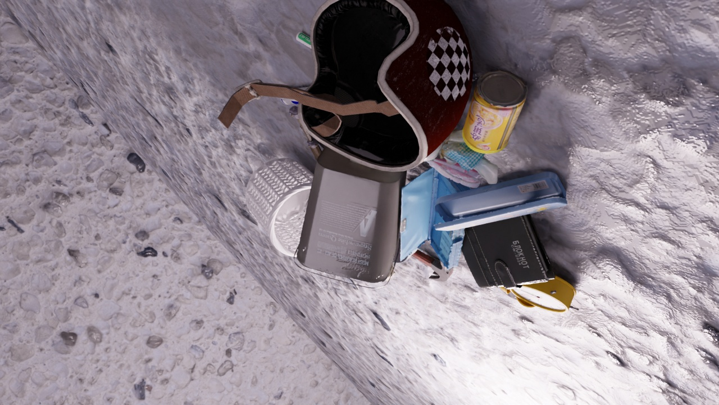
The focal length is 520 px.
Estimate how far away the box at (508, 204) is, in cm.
80.8
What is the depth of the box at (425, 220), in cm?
96.1
